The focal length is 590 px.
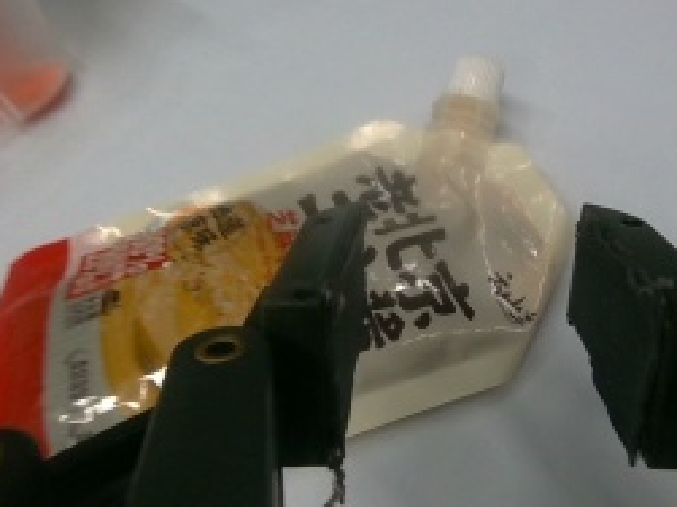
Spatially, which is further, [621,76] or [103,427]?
[621,76]

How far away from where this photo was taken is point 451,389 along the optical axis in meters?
0.143

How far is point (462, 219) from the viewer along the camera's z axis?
0.162 meters

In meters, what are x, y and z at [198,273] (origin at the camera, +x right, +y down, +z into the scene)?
(-0.037, 0.005, 0.165)

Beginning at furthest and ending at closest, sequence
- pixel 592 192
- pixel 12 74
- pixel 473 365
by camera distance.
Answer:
pixel 12 74, pixel 592 192, pixel 473 365

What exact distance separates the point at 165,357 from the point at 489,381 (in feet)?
0.263

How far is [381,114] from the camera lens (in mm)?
206

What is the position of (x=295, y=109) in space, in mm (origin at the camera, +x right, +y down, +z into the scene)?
(-15, -53, 216)

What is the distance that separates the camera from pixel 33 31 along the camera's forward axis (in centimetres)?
21.8

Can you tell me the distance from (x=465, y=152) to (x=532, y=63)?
6.1 cm

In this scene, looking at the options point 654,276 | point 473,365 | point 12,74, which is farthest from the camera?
point 12,74

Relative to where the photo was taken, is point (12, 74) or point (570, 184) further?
point (12, 74)

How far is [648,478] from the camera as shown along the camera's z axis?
0.420 feet

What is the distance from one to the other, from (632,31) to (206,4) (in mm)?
180

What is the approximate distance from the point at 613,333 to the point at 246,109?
6.76 inches

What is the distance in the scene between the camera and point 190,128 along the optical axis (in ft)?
0.729

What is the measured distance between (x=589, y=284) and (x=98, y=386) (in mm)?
120

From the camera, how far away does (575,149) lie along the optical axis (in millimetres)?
180

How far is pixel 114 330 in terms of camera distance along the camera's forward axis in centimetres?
16.0

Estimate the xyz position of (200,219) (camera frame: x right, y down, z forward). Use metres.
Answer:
(-0.040, -0.010, 0.180)

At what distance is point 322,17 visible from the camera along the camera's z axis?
0.796ft

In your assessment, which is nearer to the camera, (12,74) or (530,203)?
(530,203)

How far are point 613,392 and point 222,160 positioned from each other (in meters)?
0.161
